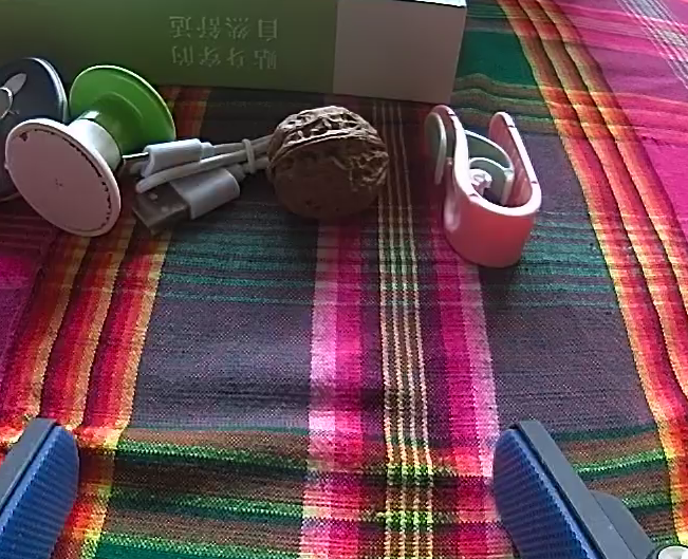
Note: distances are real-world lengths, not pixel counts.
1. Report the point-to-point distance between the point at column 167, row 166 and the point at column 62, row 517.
0.089 m
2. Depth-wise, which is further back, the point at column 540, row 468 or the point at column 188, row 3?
the point at column 188, row 3
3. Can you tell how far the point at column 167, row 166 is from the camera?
0.156 m
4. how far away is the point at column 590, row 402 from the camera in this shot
0.134 m
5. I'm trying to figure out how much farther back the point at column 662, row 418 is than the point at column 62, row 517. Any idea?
0.030 m
